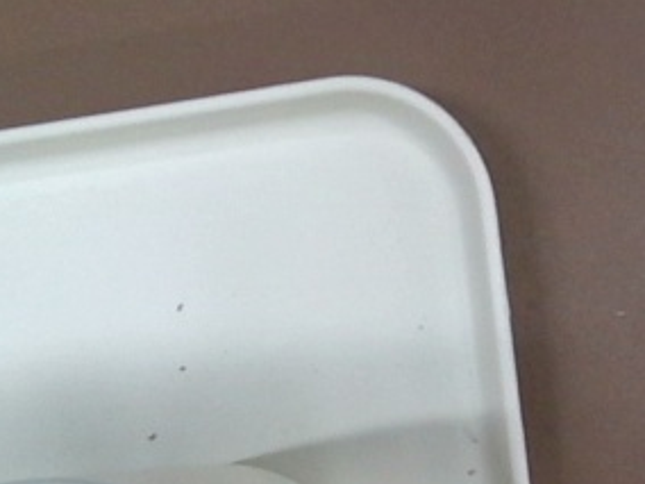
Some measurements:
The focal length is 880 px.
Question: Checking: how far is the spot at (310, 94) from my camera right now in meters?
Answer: 0.208

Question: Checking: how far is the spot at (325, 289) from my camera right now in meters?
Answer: 0.211

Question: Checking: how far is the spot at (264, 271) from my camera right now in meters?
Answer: 0.215

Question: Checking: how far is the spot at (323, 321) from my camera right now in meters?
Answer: 0.210

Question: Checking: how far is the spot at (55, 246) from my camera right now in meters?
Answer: 0.228

